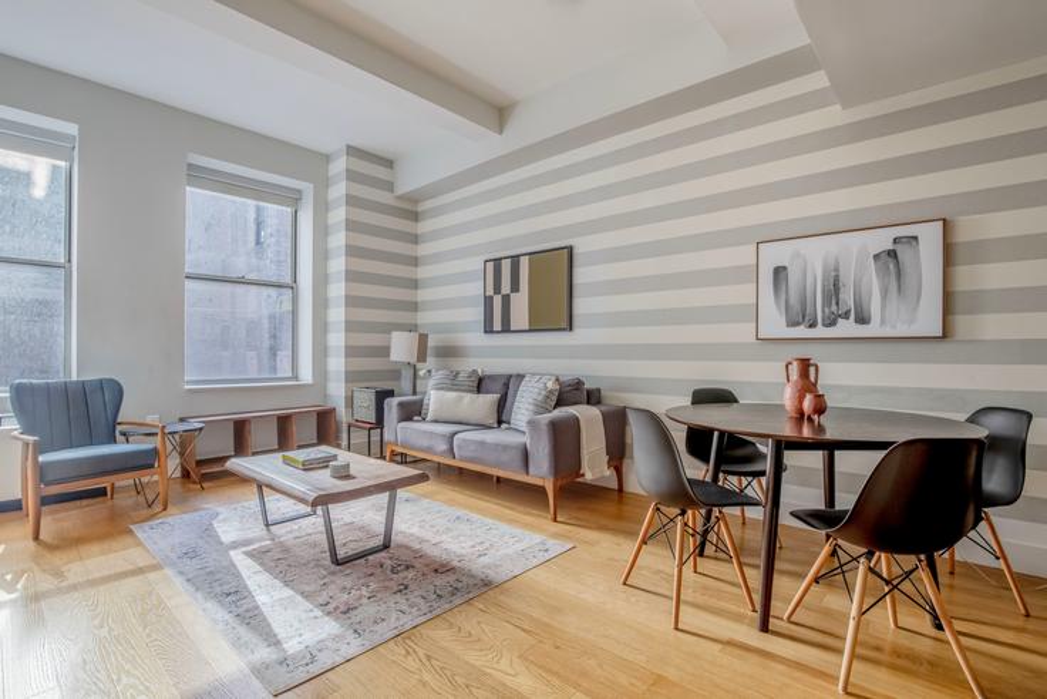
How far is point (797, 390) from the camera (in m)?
2.266
